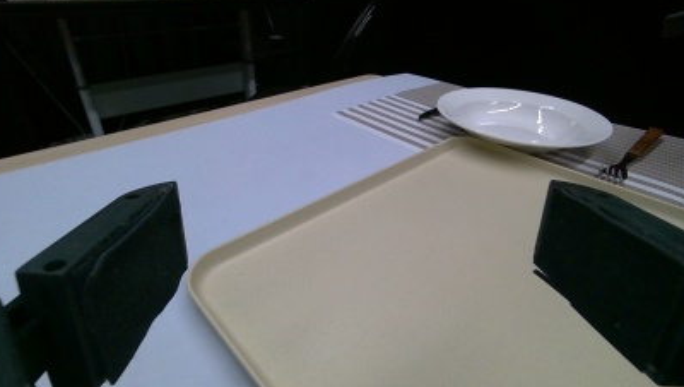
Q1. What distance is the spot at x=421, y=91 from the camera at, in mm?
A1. 676 mm

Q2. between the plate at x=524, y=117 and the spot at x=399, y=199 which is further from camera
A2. the plate at x=524, y=117

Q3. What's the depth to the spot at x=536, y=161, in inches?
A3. 16.4 in

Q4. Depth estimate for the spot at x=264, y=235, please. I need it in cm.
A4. 29.7 cm

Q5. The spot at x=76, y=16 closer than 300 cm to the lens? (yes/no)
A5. yes

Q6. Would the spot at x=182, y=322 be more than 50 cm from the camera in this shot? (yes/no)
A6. no

